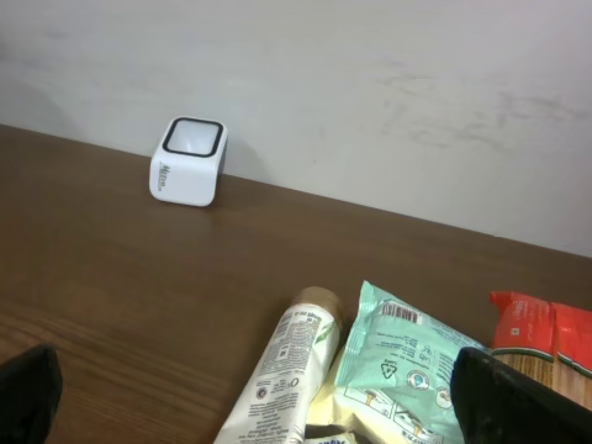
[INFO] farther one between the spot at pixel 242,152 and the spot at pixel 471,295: spot at pixel 242,152
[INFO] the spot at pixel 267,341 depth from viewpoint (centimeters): 34.5
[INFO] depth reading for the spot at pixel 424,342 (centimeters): 26.6
